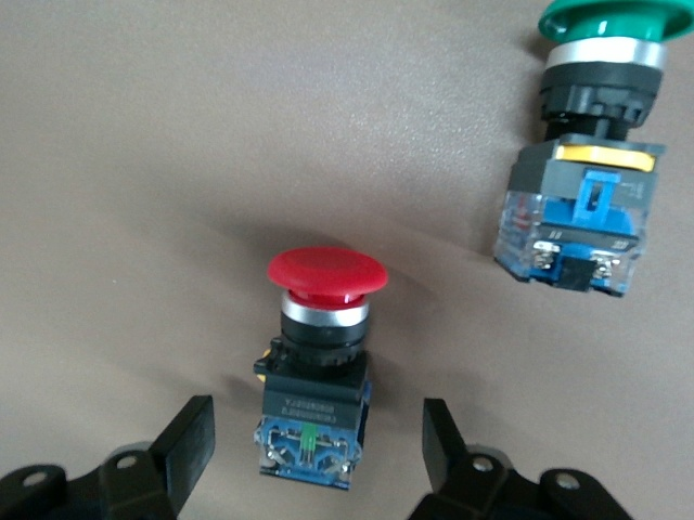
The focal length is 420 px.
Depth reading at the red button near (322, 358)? 13.4 cm.
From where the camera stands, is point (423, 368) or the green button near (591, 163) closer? The green button near (591, 163).
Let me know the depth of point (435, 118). 14.3 cm.
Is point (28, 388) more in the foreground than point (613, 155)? No.
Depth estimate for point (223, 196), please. 15.7 cm.
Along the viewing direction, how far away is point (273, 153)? 15.2 cm.
